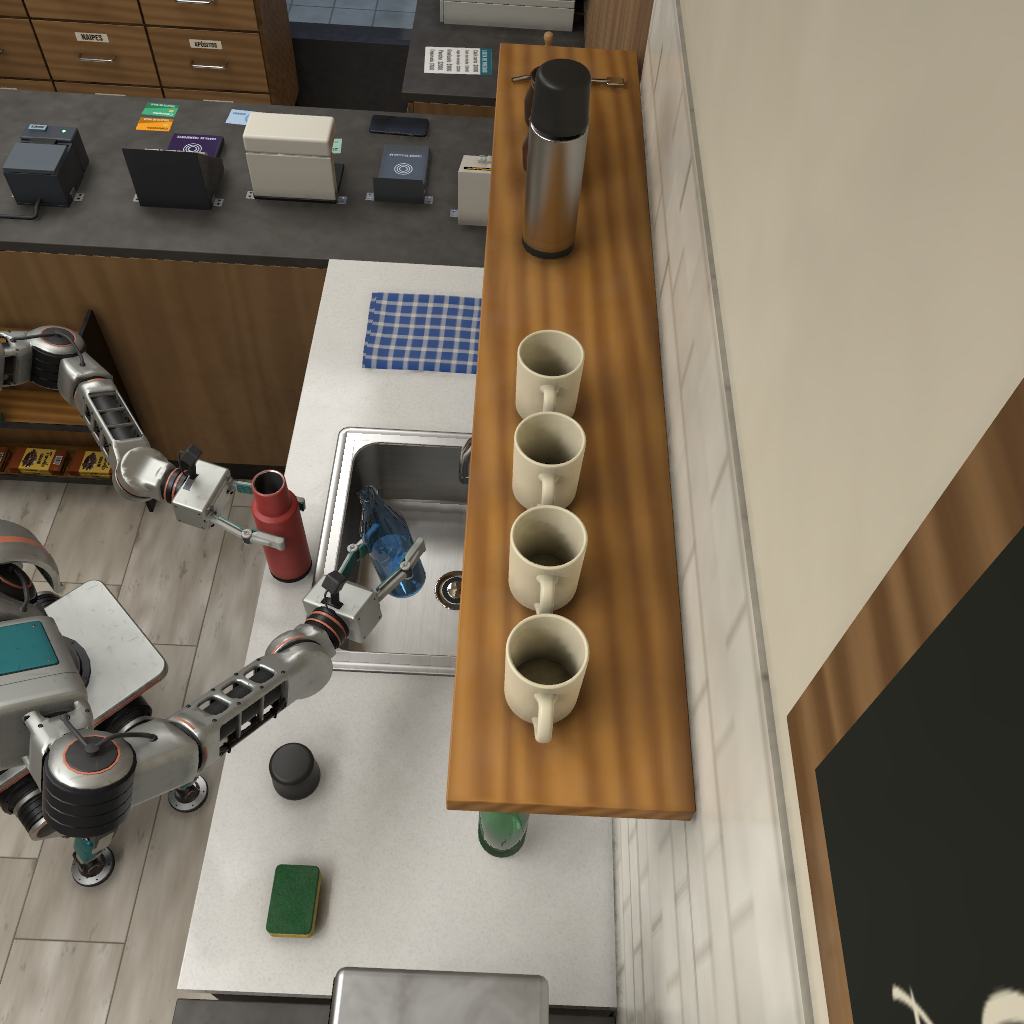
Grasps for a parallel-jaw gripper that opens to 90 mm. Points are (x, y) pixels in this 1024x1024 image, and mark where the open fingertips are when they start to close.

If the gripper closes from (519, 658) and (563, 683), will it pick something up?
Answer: No

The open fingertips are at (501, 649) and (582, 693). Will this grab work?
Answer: Yes

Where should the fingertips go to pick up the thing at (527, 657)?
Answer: [[498, 653], [579, 698]]

